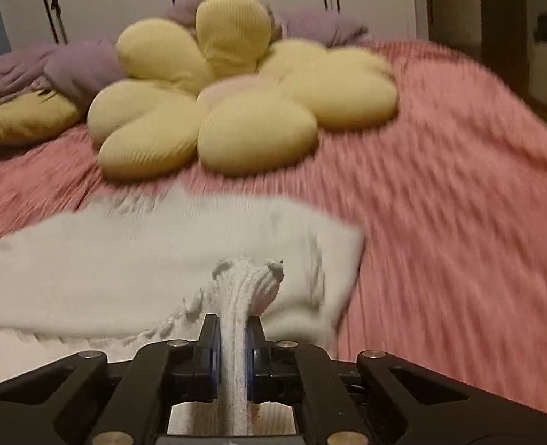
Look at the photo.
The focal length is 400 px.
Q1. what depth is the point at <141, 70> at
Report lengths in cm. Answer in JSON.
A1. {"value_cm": 66.5}

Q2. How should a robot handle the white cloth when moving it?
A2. Grip it firmly and lift slowly.

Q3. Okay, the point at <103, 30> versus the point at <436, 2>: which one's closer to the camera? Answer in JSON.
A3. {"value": "point at <103, 30>"}

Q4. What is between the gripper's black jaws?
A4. A bunched-up fold of white fabric is between the jaws.

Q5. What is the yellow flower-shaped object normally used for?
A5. Cushioning or decorating a bed or seat.

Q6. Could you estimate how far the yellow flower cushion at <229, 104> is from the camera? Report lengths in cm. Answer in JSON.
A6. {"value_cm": 52.7}

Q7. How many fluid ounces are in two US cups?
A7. There are 16 US fluid ounces in two US cups.

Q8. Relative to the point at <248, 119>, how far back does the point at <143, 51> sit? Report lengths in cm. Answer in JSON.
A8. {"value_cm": 16.9}

